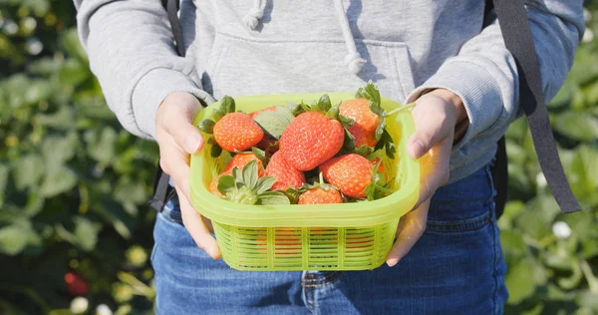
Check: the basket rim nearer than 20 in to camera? No
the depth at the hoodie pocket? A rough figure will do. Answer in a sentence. The hoodie pocket is at a depth of 40 in.
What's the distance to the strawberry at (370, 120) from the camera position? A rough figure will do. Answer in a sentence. Measured from the camera, the strawberry at (370, 120) is 38 in away.
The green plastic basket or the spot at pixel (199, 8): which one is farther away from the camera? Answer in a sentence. Checking the green plastic basket against the spot at pixel (199, 8), the farther from the camera turns out to be the spot at pixel (199, 8).
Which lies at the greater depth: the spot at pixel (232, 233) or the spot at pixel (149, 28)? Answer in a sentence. In this photo, of the spot at pixel (232, 233) and the spot at pixel (149, 28), the more distant one is the spot at pixel (149, 28).
